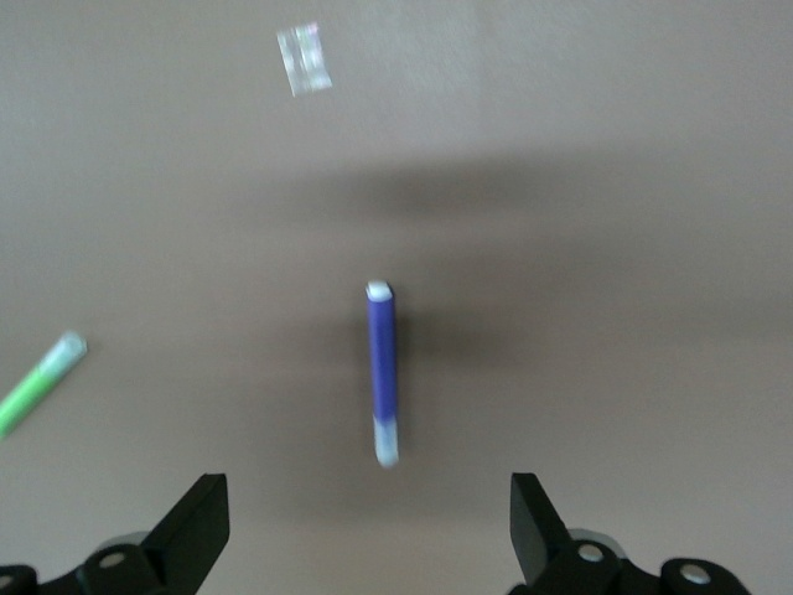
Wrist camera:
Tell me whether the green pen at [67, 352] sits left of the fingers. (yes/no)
Yes.
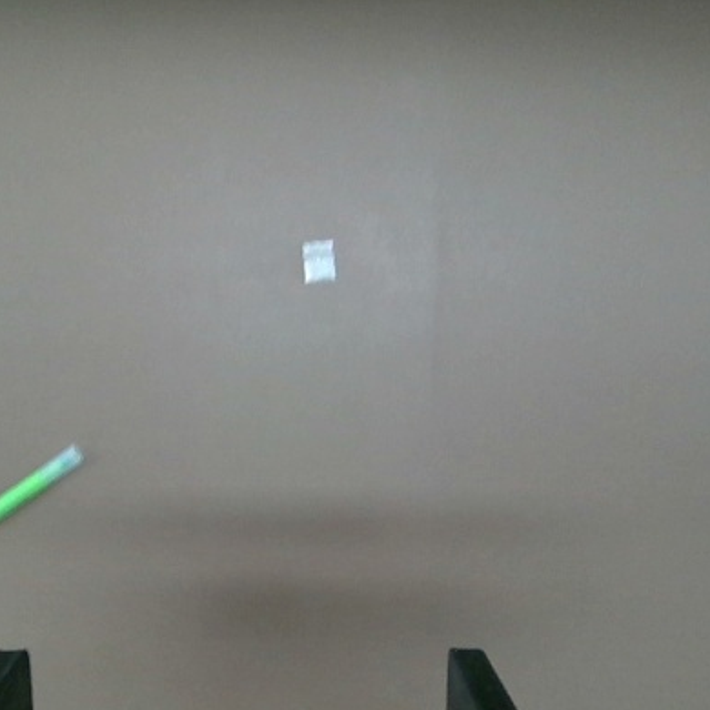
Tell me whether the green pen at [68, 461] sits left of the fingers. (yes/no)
Yes.
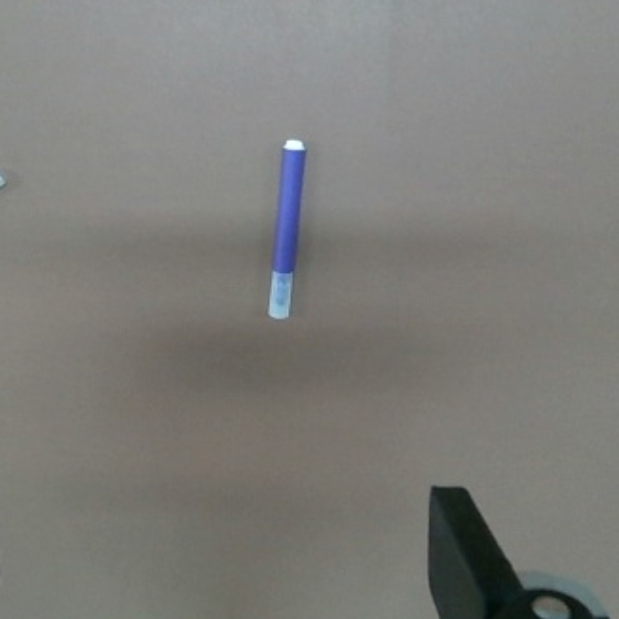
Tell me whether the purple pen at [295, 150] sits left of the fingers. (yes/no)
No.
